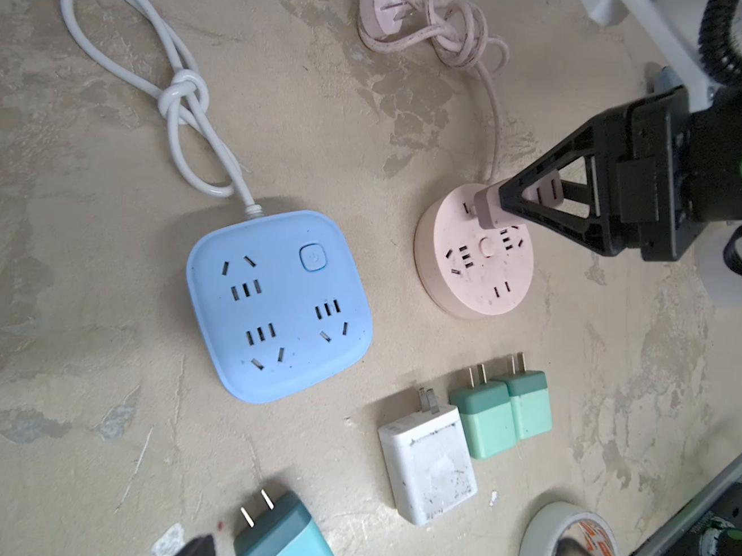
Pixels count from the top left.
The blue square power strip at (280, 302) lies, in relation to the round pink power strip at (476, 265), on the left side of it in the image.
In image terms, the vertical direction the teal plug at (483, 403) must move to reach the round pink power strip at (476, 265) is up.
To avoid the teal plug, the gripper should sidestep left.
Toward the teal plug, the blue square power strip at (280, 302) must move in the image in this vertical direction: down.
